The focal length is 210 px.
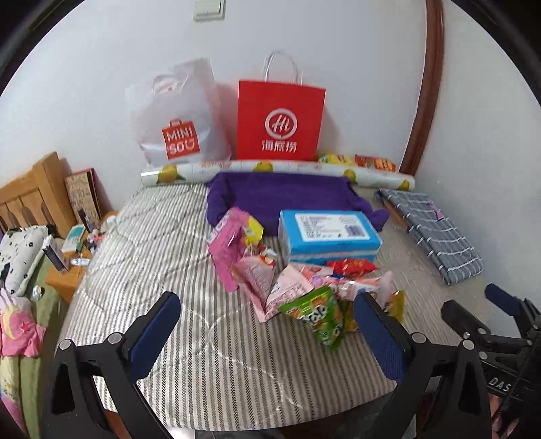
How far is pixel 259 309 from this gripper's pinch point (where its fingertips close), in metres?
0.139

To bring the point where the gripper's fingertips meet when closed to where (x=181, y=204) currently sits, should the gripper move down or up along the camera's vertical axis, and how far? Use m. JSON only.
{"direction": "up", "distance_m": 0.104}

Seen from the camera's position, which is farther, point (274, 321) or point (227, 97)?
point (227, 97)

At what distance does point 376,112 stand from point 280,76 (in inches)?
14.53

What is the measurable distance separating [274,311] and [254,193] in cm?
30.9

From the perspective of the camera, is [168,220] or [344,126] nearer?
[168,220]

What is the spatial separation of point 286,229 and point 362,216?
14.9cm

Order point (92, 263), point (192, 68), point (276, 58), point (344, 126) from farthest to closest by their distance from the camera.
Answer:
point (344, 126)
point (276, 58)
point (192, 68)
point (92, 263)

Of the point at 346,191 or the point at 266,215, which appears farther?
the point at 346,191

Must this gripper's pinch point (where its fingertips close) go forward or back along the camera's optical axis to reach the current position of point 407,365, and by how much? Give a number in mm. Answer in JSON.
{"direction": "back", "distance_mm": 79}

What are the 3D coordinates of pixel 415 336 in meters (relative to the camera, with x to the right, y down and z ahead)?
(0.061, 0.042, 0.062)

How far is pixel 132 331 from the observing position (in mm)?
67

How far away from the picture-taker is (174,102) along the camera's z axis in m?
0.379

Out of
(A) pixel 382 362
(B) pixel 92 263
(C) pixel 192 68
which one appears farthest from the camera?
(C) pixel 192 68

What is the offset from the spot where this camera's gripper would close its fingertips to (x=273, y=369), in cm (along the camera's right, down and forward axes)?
(0.7, 11.7, 6.8)

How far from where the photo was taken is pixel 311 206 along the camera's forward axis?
459 millimetres

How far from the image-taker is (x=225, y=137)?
1.700 ft

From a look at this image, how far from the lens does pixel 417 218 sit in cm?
41.2

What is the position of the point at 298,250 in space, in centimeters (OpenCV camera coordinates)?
(4.3, 2.2, 28.3)

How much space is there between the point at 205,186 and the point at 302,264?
0.345m

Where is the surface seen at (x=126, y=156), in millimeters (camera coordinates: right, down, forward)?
(-493, -273, 570)

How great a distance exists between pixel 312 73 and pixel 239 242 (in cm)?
56.7

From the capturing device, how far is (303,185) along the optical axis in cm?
52.5

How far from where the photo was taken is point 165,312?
8.7 centimetres

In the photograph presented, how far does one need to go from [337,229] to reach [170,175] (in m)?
0.416

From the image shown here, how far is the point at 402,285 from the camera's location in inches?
11.72

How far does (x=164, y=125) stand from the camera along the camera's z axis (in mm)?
420
